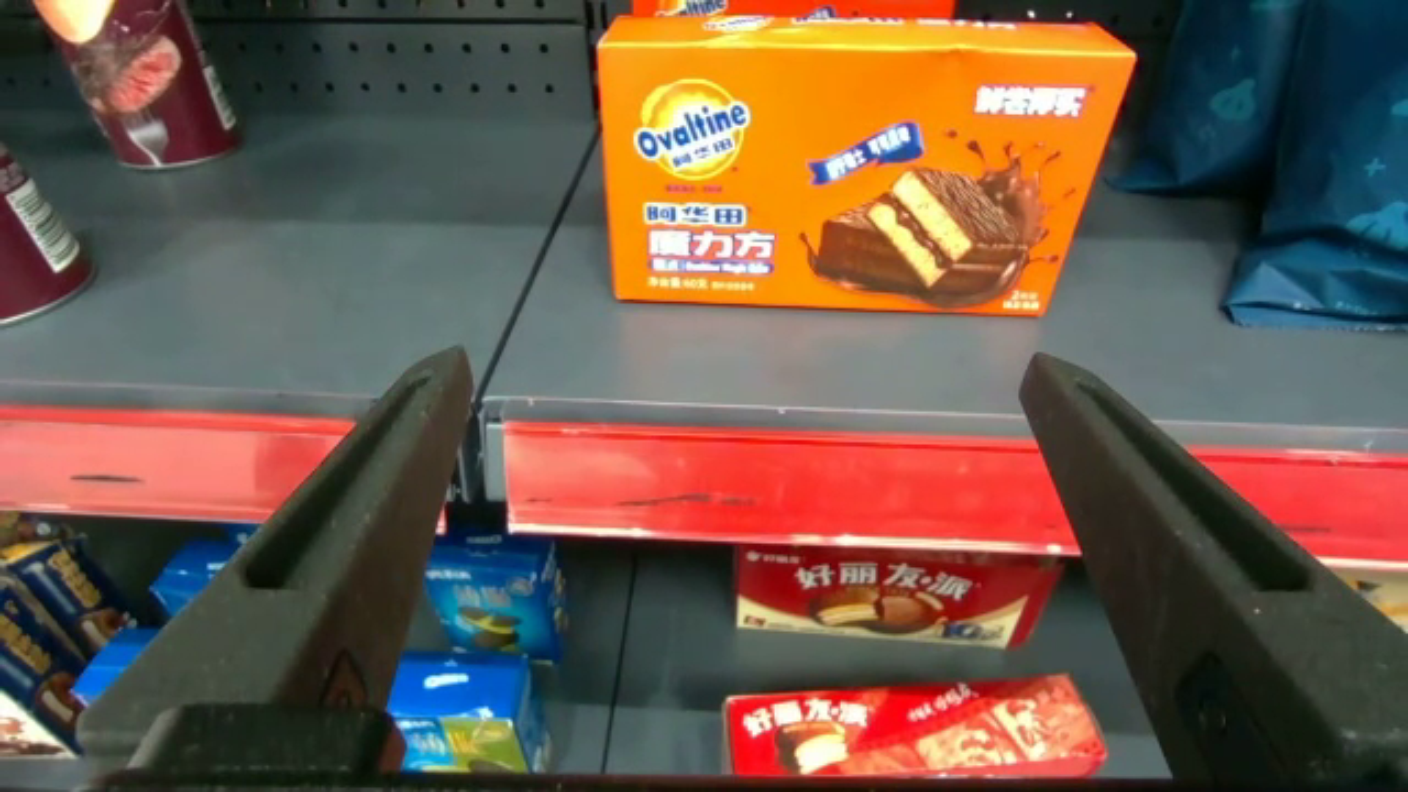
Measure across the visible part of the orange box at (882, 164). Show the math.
Physical size ≈ 18.1 cm
Opposite edges: (605, 156), (1095, 171)
Size in the image = √((1095 - 605)² + (171 - 156)²) = 490 px
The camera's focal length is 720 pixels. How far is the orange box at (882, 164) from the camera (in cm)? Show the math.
Distance = focal length × physical size / size in the image = 720 × 18.1 / 490 = 26.6 cm
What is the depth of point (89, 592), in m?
0.585
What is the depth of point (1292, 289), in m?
0.295
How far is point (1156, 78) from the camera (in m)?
0.469
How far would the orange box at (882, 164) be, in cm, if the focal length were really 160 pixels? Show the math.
Distance = focal length × physical size / size in the image = 160 × 18.1 / 490 = 5.9 cm
